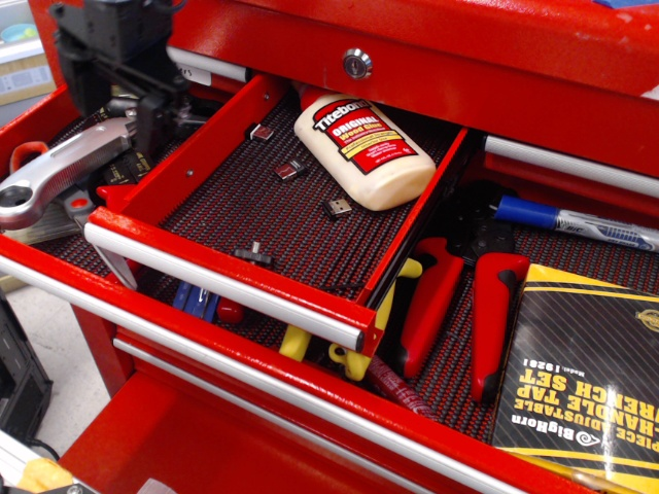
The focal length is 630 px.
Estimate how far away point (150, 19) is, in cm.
35.9
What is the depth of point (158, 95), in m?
0.369
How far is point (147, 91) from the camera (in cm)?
37.8
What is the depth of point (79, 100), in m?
0.408
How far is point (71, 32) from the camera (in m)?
0.370
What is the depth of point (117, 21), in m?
0.338
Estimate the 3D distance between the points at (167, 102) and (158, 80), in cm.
1.8
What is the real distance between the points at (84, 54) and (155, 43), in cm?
4.7
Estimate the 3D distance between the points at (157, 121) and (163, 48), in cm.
4.4
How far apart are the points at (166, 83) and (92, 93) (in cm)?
8.5
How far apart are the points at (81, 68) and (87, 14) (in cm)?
5.2
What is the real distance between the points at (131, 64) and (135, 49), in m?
0.009
